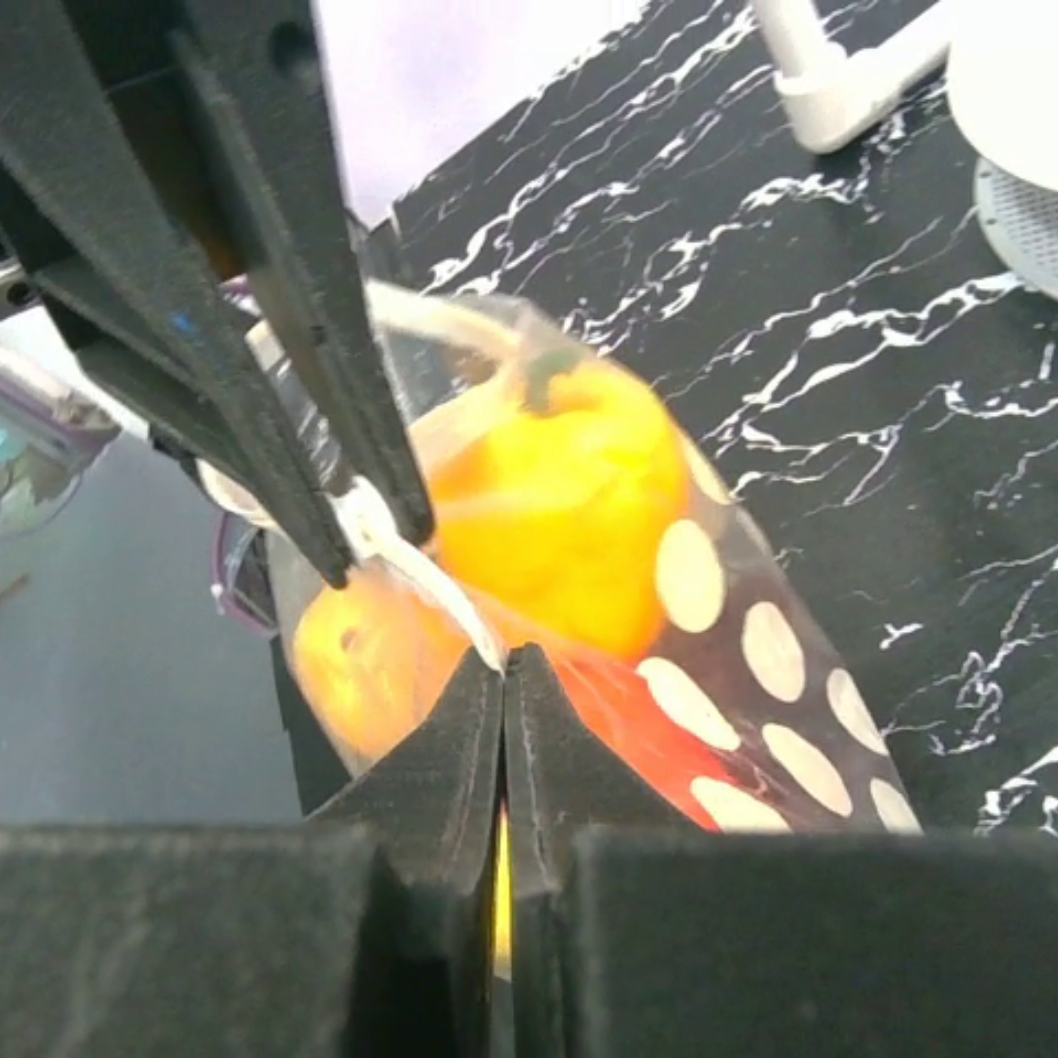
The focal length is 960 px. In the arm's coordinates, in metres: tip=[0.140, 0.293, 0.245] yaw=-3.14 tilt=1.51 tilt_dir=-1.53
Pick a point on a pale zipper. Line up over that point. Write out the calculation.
Pale zipper: pixel (419, 578)
Going straight down, the gripper lands at: (868, 952)
Offset right in the image ~ -0.013 m
Offset up in the image ~ 0.016 m
Image right, in the arm's axes = (cos(yaw), sin(yaw)) = (cos(-3.14), sin(-3.14)) = (-1.000, -0.002)
Image up, in the arm's axes = (-sin(yaw), cos(yaw)) = (0.002, -1.000)
Move = offset right * image right + offset up * image up = -0.013 * (-1.000, -0.002) + 0.016 * (0.002, -1.000) = (0.013, -0.016) m
Goal = tip + move = (0.140, 0.293) + (0.013, -0.016) = (0.153, 0.277) m
Length of the move = sqrt(0.013**2 + (-0.016)**2) = 0.021 m
Lined up before moving (within 0.02 m)? 0.021 >= 0.02, so no
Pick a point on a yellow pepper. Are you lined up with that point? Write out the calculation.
Yellow pepper: pixel (574, 508)
Going straight down, the gripper lands at: (868, 952)
Offset right in the image ~ -0.005 m
Offset up in the image ~ 0.057 m
Image right, in the arm's axes = (cos(yaw), sin(yaw)) = (cos(-3.14), sin(-3.14)) = (-1.000, -0.002)
Image up, in the arm's axes = (-sin(yaw), cos(yaw)) = (0.002, -1.000)
Move = offset right * image right + offset up * image up = -0.005 * (-1.000, -0.002) + 0.057 * (0.002, -1.000) = (0.005, -0.057) m
Goal = tip + move = (0.140, 0.293) + (0.005, -0.057) = (0.145, 0.236) m
Length of the move = sqrt(0.005**2 + (-0.057)**2) = 0.057 m
Lined up (within 0.02 m)? 0.057 >= 0.02, so no
